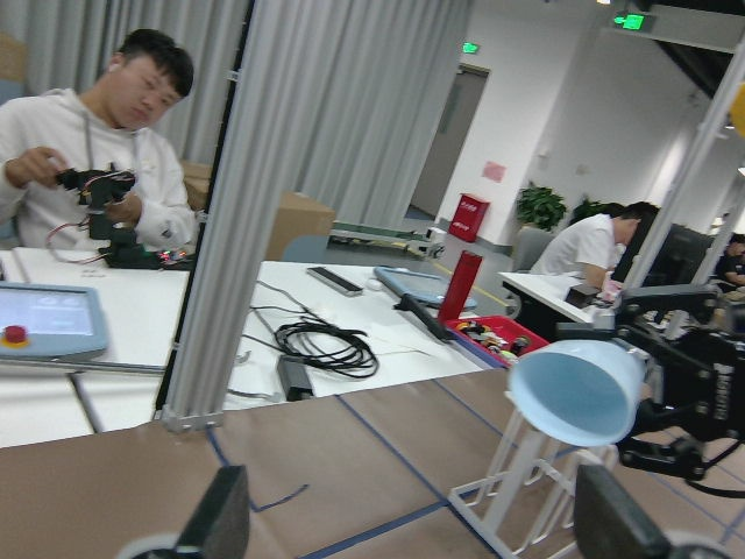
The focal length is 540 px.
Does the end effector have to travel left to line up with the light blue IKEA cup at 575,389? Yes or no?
No
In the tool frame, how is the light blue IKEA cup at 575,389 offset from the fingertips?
Right 5.6 inches; down 2.3 inches; forward 10.3 inches
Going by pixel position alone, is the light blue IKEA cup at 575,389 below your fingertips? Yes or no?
No
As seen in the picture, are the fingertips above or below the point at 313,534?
Above
